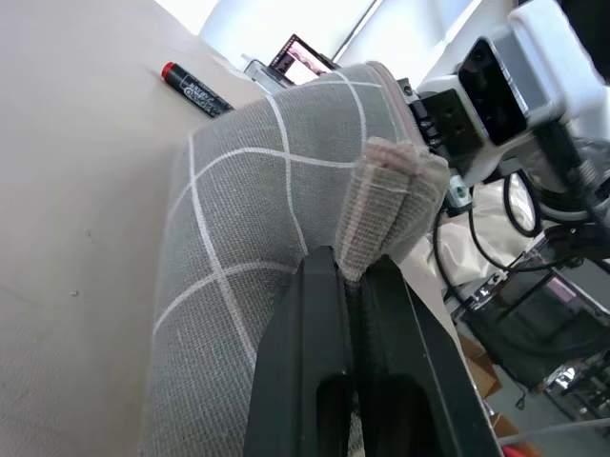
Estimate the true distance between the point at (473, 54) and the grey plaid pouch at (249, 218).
13.5 cm.
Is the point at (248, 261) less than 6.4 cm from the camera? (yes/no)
No.
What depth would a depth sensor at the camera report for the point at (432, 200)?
7.4 cm.
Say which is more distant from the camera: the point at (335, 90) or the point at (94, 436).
The point at (335, 90).
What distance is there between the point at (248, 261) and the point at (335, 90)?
9.5 cm.
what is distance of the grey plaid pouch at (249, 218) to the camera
11.0 cm.
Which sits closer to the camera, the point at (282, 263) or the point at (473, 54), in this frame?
The point at (282, 263).
